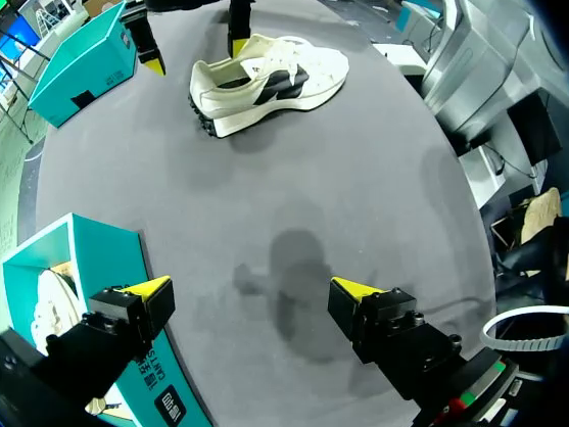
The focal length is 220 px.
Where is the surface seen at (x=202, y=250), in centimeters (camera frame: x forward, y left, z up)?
(28.3, 11.3, -5.3)

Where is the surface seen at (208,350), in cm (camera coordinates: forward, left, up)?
(25.2, 10.2, -20.0)

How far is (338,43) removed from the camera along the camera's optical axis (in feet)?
1.294

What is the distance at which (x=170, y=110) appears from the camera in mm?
330

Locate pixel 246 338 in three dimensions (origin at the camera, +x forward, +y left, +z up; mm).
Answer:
(261, 48, -174)

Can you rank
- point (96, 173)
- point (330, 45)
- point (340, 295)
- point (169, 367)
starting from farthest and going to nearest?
point (330, 45), point (96, 173), point (169, 367), point (340, 295)

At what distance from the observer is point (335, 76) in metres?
0.310

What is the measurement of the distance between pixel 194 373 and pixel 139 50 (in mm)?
432

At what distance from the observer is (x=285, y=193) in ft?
1.007

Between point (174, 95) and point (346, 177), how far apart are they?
356mm

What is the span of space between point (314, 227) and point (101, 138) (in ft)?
1.496

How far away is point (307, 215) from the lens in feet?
0.990

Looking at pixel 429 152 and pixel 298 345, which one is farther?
pixel 429 152

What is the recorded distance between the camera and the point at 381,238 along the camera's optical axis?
300mm

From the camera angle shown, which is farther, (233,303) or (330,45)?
(330,45)

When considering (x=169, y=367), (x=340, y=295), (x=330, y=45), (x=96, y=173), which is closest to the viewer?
(x=340, y=295)

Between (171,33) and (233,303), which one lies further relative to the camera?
(171,33)

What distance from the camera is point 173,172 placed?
1.000ft

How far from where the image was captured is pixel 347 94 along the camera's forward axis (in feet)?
1.164

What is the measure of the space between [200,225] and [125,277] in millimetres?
132

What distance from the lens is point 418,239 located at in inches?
11.91

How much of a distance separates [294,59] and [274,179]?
183 millimetres

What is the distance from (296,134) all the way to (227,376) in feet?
1.279
